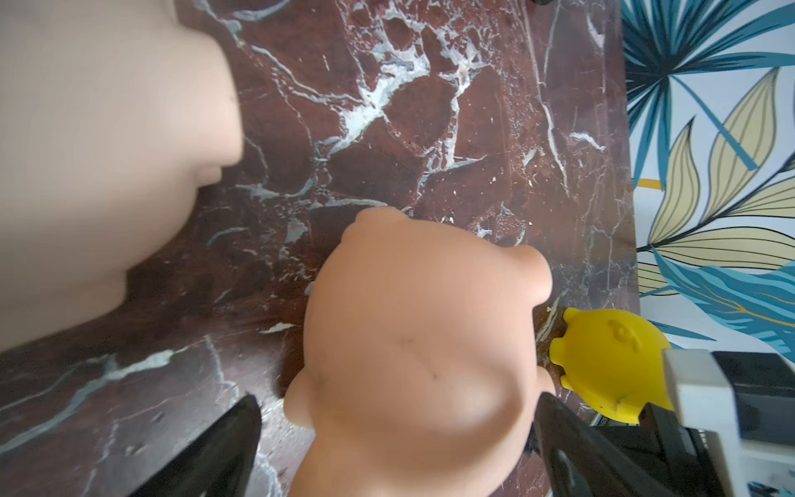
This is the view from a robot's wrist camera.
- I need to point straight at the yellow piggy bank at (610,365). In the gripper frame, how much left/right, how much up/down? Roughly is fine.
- 0.21 m right / 0.14 m down
